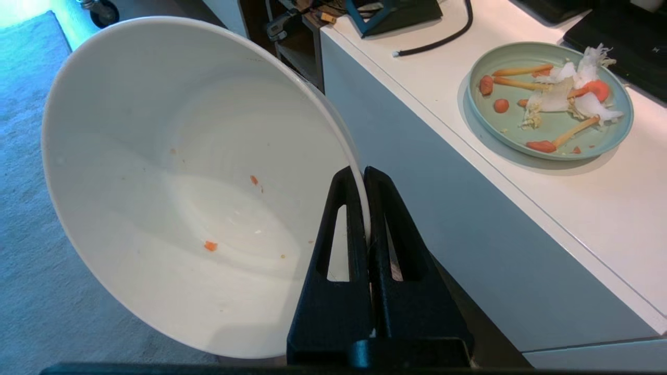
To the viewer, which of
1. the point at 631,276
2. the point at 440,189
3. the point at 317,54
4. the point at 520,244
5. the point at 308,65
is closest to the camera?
the point at 631,276

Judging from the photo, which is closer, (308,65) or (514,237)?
(514,237)

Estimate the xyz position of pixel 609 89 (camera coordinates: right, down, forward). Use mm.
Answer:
(358, -129, 434)

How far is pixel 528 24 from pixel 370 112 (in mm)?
280

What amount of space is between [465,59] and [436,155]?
15.8 cm

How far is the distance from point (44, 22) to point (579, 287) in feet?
5.90

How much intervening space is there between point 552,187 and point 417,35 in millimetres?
298

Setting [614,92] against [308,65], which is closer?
[614,92]

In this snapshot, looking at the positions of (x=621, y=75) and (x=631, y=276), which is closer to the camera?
(x=631, y=276)

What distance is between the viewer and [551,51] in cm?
46.6

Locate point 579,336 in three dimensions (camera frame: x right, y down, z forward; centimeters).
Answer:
(30.4, 18.3, 41.5)

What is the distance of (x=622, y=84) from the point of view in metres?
0.46

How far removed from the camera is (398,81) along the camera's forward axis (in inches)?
18.82

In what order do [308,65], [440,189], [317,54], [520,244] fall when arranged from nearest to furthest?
[520,244] < [440,189] < [317,54] < [308,65]

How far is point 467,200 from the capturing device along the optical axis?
1.506 feet

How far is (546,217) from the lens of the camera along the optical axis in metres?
0.37

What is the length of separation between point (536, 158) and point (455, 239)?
0.637ft

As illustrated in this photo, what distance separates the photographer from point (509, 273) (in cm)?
47.1

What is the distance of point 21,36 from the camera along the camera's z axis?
4.049 feet

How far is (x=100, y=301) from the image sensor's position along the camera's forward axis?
2.436 feet

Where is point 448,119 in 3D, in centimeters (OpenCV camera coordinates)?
(15.0, -9.2, 44.3)

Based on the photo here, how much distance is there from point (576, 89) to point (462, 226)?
9.27 inches

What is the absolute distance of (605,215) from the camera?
371 millimetres
